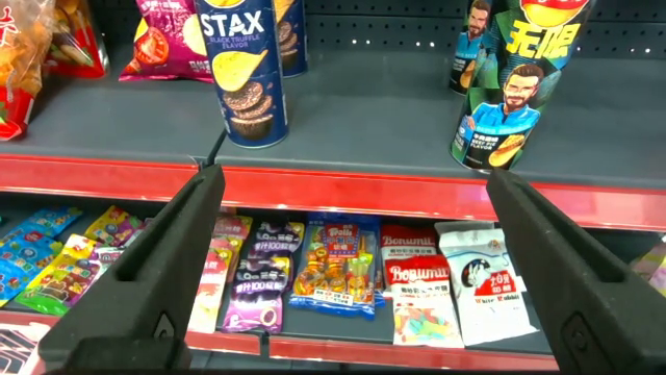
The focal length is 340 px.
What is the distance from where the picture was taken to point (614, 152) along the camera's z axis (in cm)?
34.7

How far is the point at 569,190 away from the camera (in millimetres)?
312

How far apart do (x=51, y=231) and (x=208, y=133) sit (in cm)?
68.2

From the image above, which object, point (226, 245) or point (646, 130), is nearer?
point (646, 130)

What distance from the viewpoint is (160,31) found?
1.370 ft

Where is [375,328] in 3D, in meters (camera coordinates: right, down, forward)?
(0.082, 0.244, 0.623)

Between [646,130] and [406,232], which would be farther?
[406,232]

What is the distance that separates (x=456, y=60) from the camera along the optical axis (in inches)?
16.40

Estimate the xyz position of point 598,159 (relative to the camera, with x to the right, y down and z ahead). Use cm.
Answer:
(26.7, -3.4, 33.6)

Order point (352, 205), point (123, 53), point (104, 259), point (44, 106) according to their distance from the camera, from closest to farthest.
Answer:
point (352, 205)
point (44, 106)
point (123, 53)
point (104, 259)

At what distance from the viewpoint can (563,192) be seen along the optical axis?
0.313 m

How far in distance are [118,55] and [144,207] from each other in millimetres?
414

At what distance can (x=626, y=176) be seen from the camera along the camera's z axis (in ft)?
1.047

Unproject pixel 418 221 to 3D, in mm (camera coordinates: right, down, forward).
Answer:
(200, 61, 772)

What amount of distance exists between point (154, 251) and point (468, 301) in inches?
25.78

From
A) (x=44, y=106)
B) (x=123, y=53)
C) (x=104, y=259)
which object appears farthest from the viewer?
(x=104, y=259)

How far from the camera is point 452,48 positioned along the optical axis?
51.4 cm

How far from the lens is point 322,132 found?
36.9 centimetres

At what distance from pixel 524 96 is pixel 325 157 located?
6.98 inches

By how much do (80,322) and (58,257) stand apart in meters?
0.878

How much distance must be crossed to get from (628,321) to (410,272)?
619 mm

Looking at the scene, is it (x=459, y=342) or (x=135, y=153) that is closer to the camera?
(x=135, y=153)

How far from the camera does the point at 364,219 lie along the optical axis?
30.02 inches
